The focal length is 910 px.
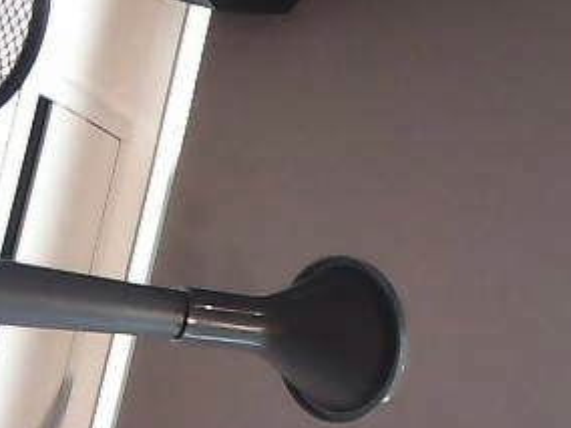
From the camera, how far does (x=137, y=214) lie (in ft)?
2.070

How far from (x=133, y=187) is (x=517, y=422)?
0.289 metres

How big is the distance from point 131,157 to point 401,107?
0.175 m

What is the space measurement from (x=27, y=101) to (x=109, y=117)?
0.271 feet

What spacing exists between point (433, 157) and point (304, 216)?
0.091 meters

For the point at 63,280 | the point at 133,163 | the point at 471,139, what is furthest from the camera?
the point at 133,163

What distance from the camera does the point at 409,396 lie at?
0.550m

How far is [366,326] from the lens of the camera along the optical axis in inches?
11.16

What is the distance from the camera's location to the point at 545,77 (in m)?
0.562

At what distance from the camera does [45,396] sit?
21.95 inches

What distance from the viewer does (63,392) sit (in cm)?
57.7

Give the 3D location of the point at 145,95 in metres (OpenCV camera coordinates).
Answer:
(-0.088, -0.075, 0.616)

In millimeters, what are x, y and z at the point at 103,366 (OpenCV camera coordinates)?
(-118, 101, 619)

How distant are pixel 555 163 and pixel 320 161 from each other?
15.1 cm

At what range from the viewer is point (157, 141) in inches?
25.11

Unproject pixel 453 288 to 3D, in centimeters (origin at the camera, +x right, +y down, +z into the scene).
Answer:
(10.3, 4.5, 55.5)

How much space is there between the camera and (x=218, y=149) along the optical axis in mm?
626

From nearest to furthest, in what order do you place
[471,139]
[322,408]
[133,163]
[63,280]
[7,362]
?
1. [63,280]
2. [322,408]
3. [7,362]
4. [471,139]
5. [133,163]

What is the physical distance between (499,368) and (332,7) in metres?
0.263

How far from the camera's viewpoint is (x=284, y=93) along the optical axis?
0.618m

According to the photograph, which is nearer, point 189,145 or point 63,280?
point 63,280

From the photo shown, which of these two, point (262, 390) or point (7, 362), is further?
point (262, 390)
